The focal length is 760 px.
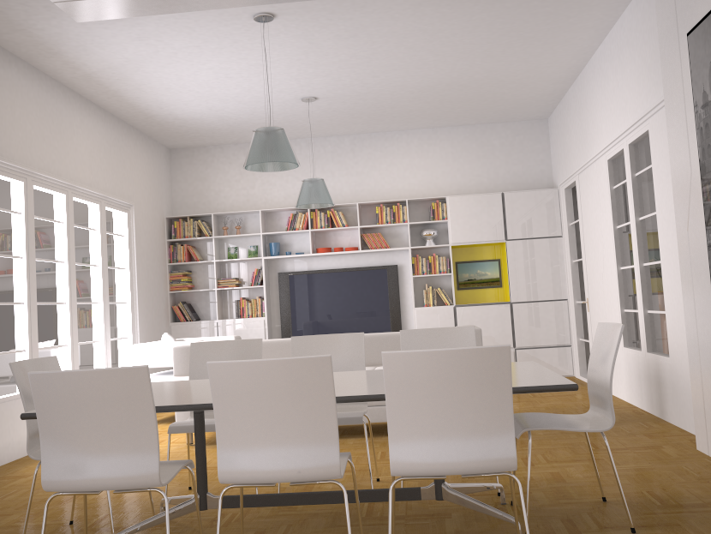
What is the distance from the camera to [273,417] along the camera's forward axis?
2.88 meters

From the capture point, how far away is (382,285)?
10396mm

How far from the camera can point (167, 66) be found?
7.27 metres

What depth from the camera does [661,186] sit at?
5.91m

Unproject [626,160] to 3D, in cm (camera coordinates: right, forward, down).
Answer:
(244, 682, -96)

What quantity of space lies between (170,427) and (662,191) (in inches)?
160

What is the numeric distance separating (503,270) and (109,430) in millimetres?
7999

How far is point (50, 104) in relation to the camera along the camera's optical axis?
7310mm

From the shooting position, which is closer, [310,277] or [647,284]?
[647,284]

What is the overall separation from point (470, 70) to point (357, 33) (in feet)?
5.83

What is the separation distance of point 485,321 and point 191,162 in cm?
471

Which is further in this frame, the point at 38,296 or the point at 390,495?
the point at 38,296

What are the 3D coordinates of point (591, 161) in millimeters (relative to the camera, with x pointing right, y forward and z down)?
(2516, 8065, -1124)

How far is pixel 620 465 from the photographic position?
4.78 m

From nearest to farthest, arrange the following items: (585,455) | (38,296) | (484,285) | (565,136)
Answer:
(585,455)
(38,296)
(565,136)
(484,285)

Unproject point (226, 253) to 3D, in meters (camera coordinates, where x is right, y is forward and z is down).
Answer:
(-1.81, 10.68, -0.19)

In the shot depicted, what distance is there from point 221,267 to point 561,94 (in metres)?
5.09

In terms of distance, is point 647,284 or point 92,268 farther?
point 92,268

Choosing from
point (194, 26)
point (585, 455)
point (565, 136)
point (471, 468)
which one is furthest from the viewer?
point (565, 136)

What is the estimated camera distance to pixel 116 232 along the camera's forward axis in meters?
8.89

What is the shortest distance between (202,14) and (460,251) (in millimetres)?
5424

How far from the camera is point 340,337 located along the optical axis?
490 centimetres

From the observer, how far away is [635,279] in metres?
6.99
